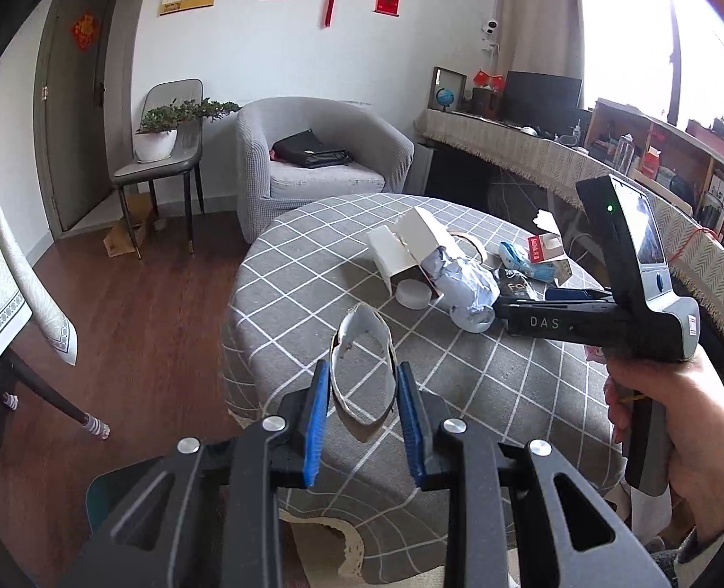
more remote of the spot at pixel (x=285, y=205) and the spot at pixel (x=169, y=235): The spot at pixel (x=169, y=235).
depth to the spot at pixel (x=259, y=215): 1017 mm.
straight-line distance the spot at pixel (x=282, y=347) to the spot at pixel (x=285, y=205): 949 mm.
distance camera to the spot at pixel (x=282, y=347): 189 mm.
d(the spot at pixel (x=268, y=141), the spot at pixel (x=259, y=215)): 501 mm.
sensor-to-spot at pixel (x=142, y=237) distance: 1180 mm.
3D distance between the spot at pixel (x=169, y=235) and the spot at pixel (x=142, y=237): 162 mm.
